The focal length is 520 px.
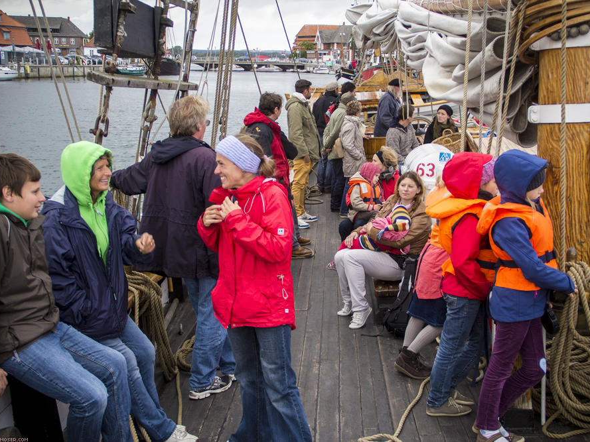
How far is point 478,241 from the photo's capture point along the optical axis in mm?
2347

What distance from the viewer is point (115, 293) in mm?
2324

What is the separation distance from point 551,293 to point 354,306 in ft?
5.59

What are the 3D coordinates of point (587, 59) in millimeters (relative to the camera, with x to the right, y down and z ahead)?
(1353, -750, 2402)

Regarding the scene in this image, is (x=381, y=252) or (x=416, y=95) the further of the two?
(x=416, y=95)

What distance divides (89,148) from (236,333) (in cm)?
101

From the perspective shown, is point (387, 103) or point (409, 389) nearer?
point (409, 389)

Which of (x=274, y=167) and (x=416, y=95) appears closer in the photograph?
(x=274, y=167)

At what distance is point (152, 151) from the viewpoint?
277cm

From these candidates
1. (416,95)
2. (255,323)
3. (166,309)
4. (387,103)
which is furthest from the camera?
(416,95)

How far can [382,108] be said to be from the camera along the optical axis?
7169 millimetres

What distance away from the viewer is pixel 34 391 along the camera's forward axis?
212cm

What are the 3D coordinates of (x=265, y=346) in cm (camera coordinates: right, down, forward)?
(-12, 53, 218)

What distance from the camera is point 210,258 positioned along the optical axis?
9.11ft

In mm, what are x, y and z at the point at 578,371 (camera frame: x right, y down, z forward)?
(1436, 763, 2627)

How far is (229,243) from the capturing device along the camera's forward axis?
2.19 metres

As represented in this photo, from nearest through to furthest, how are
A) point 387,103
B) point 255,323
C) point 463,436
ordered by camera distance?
point 255,323 < point 463,436 < point 387,103

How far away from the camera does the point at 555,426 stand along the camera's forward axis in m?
2.60

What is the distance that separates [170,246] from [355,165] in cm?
385

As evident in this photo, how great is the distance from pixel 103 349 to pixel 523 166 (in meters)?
1.89

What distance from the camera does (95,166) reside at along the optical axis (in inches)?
89.9

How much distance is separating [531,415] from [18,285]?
2377mm

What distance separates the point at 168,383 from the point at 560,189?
2395 mm
